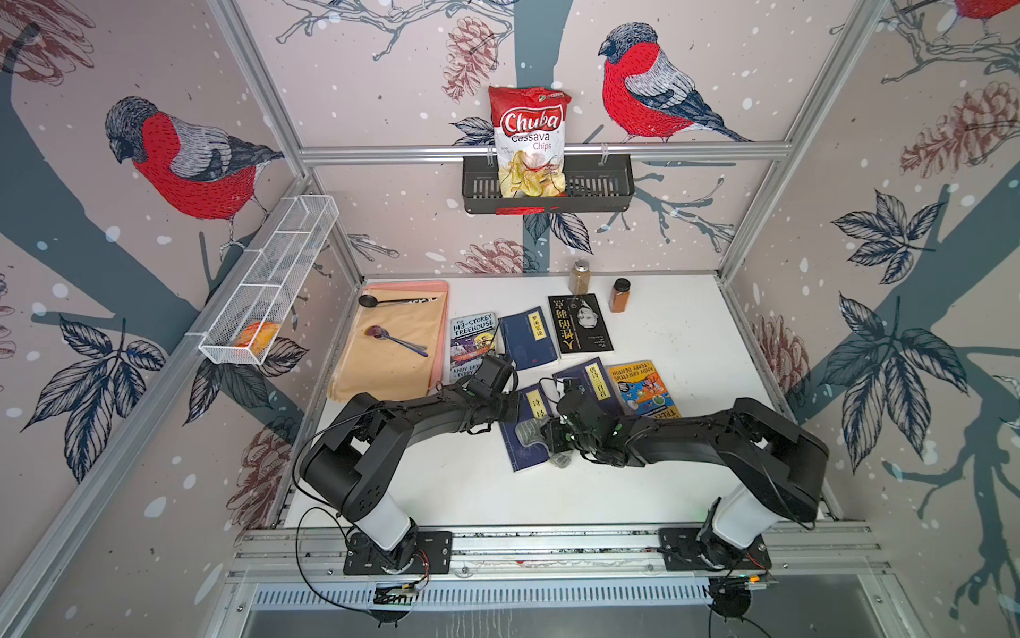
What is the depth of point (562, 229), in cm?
117.9
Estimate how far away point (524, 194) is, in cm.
88.2
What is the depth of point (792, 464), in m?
0.47
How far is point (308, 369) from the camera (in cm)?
102.4
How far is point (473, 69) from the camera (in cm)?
84.3
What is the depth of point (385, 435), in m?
0.47
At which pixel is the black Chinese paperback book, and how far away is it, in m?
(580, 326), 1.087 m
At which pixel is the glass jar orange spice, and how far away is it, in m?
(619, 295), 1.081 m
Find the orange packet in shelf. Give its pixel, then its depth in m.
(257, 336), 0.654 m
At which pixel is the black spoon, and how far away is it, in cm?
(367, 300), 114.2 cm
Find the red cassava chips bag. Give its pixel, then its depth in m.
(529, 124), 0.830 m
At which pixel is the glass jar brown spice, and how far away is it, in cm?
(580, 273), 111.9 cm
